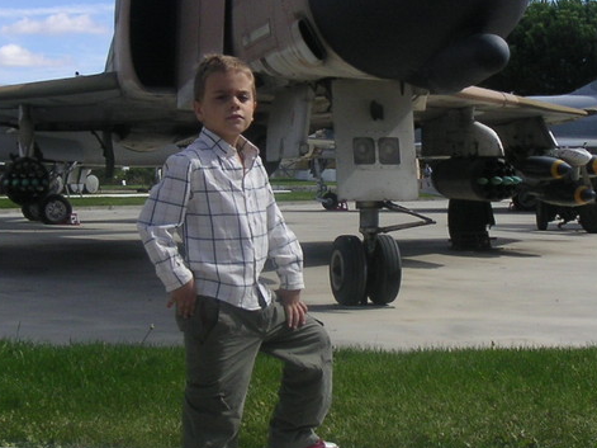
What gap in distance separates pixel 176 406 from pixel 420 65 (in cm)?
296

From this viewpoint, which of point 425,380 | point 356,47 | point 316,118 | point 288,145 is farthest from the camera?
point 316,118

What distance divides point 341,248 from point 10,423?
14.1 ft

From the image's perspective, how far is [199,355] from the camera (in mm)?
3586

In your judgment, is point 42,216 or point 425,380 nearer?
point 425,380

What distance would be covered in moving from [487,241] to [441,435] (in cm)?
1027

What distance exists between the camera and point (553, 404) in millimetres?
4471

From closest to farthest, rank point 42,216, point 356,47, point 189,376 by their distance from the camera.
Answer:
point 189,376 → point 356,47 → point 42,216

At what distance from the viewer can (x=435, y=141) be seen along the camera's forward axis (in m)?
12.0

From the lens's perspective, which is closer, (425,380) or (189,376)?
(189,376)

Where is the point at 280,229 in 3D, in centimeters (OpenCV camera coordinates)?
(-6, 2, 387)

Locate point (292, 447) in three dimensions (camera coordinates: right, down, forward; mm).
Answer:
(-21, 787, 3877)

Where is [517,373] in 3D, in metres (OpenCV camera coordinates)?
(1.03, 0.70, 5.10)

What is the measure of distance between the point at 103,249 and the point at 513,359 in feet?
34.7

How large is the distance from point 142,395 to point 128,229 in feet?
53.9

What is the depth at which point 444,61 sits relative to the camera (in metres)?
6.44

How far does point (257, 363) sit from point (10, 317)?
3.22 meters

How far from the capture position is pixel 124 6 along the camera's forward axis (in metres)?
8.75

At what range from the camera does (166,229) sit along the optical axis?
3542mm

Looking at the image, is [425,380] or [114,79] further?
[114,79]

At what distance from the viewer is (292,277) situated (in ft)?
12.5

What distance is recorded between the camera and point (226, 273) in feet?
11.8

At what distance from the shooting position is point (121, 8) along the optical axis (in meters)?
8.82
